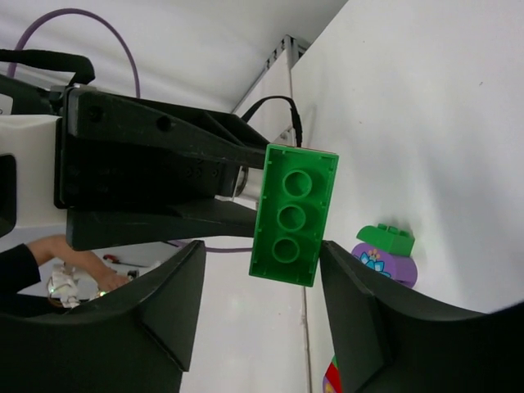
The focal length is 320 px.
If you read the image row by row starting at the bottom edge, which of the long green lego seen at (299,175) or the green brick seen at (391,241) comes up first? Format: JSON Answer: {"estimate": "the green brick"}
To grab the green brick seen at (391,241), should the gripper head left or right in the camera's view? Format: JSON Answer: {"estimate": "right"}
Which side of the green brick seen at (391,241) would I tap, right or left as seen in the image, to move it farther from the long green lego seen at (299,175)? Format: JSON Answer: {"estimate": "left"}
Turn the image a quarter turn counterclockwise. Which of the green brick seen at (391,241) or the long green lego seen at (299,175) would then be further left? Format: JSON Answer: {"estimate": "the long green lego"}
